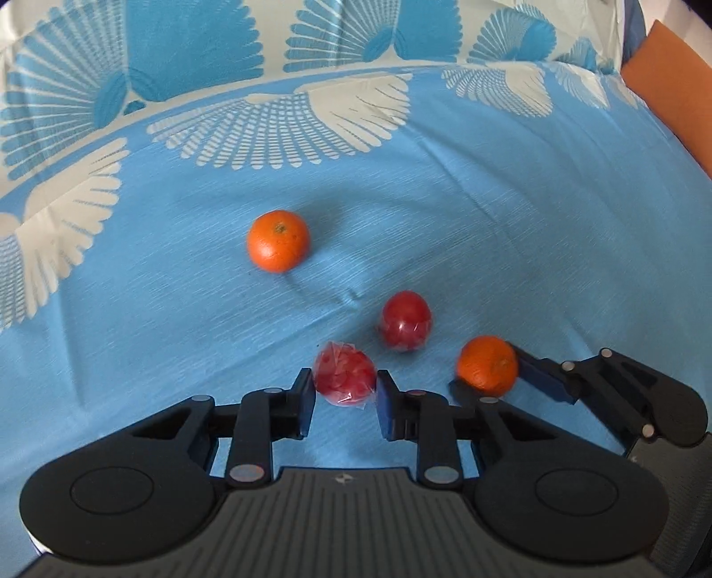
### I'd like the distance from the camera to the blue bedsheet at column 490, row 214. In centimetres, please.
24.0 cm

### Please tell me the depth of the point at column 519, row 42 as seen from the camera. In centimetres, please.
39.3 cm

### Work out which of the point at column 530, row 255 and the point at column 612, row 429 is closer to the camera.
the point at column 612, row 429

### Has the point at column 552, row 480 got more than 9 cm of space between it and the camera?
nope

